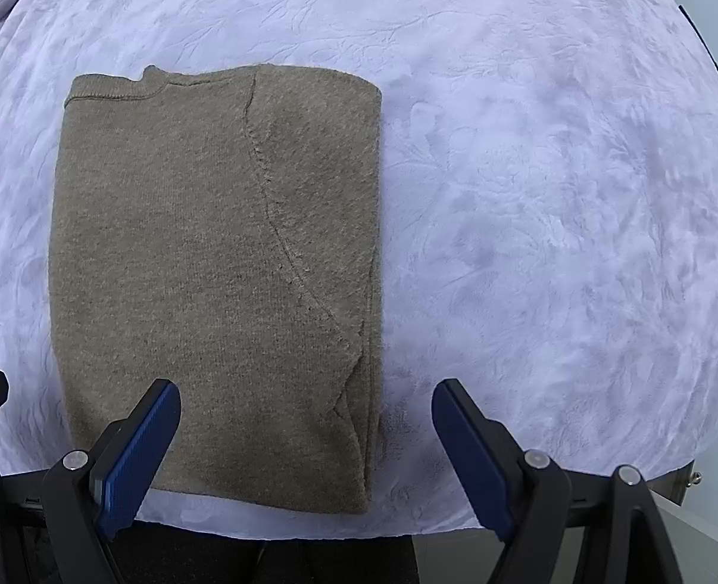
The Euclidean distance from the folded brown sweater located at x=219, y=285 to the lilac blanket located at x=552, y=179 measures 0.25 m.
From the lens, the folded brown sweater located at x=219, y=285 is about 0.20 m away.
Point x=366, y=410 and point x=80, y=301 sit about 0.20 m from each other.
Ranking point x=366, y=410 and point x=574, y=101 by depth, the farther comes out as point x=574, y=101.
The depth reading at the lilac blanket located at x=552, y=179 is 0.25 m.
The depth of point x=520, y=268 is 0.24 m.
